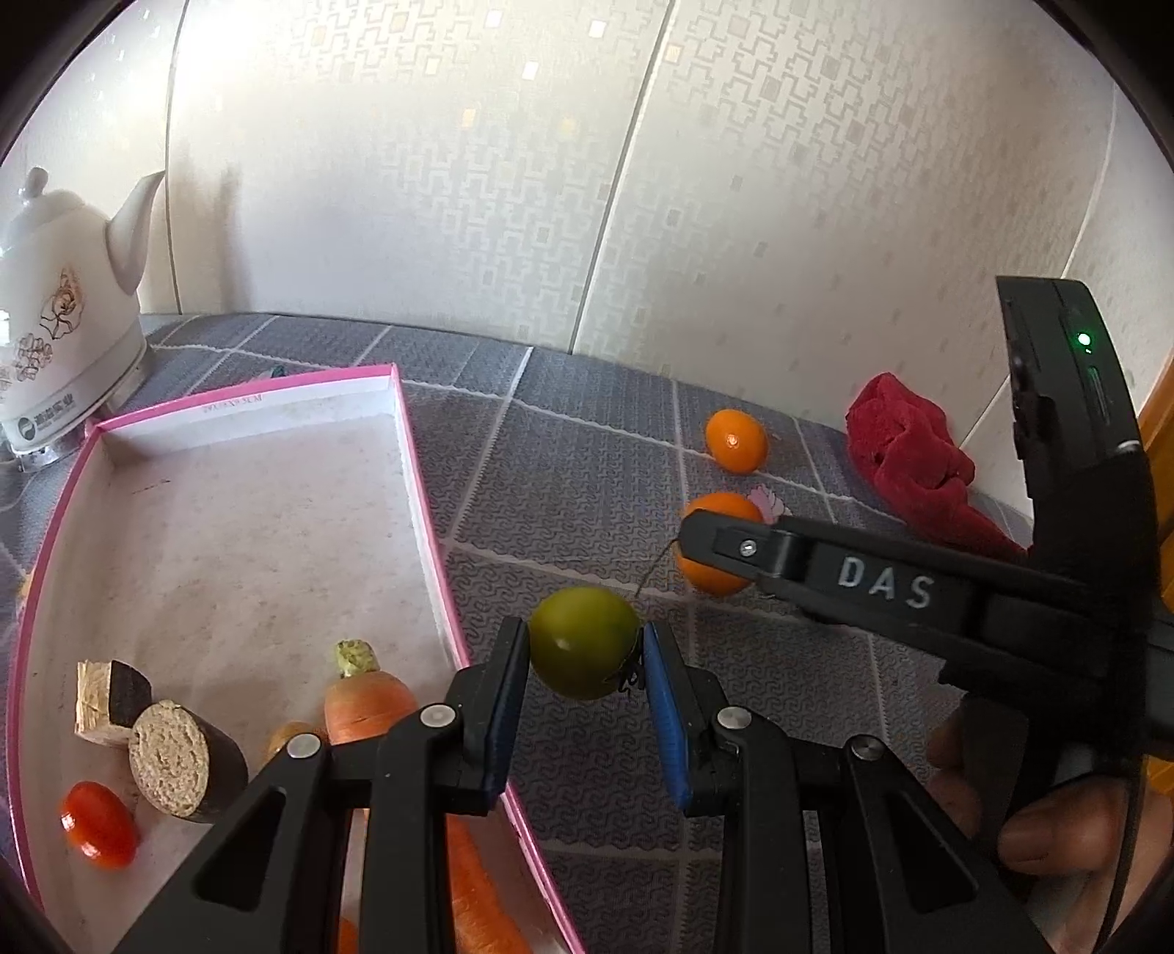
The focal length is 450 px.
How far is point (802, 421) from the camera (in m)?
0.321
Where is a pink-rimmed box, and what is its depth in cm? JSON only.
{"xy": [412, 480], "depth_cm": 16.7}
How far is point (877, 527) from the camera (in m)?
0.256
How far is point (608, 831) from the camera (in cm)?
11.7
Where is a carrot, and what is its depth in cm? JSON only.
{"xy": [364, 694], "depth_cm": 10.4}
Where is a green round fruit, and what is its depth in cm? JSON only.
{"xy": [584, 643], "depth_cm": 11.1}
